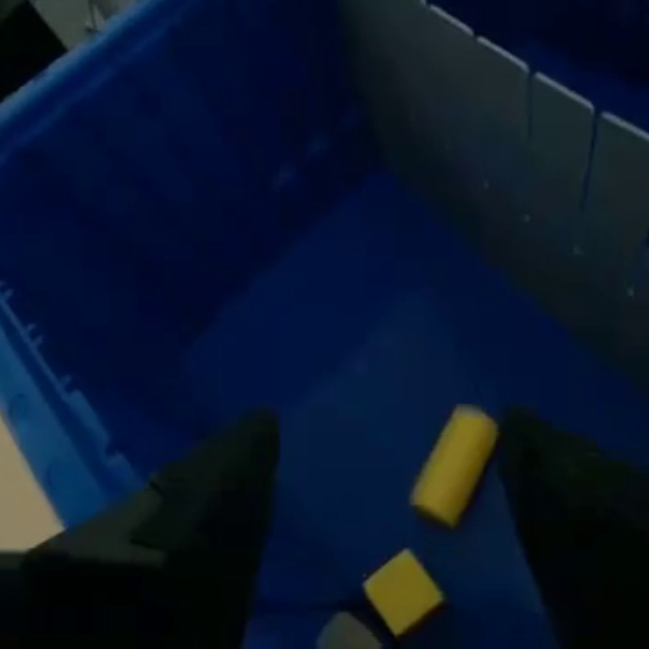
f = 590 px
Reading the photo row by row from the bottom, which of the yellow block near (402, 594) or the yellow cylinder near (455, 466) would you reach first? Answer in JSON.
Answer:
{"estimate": "the yellow block"}
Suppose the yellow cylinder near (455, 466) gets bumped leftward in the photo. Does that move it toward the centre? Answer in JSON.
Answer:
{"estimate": "yes"}
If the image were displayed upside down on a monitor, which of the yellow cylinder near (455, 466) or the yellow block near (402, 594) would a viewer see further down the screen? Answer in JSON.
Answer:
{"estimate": "the yellow cylinder"}
